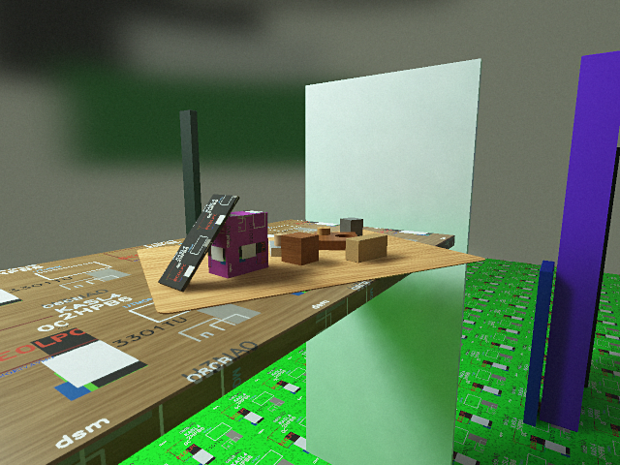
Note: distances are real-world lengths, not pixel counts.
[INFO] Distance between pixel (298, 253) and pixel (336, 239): 14.9 cm
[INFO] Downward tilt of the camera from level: 10°
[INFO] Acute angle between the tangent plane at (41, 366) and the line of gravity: 90°
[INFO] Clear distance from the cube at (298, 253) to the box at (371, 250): 4.9 cm
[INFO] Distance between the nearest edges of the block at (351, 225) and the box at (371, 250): 15.3 cm
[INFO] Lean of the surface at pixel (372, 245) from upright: 0°
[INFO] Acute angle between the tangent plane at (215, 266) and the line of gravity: 0°
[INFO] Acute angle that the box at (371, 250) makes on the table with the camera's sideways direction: 42°
